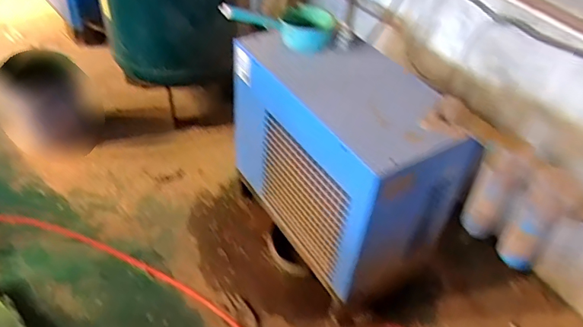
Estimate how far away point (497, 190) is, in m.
1.161
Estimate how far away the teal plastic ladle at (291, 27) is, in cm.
152.2
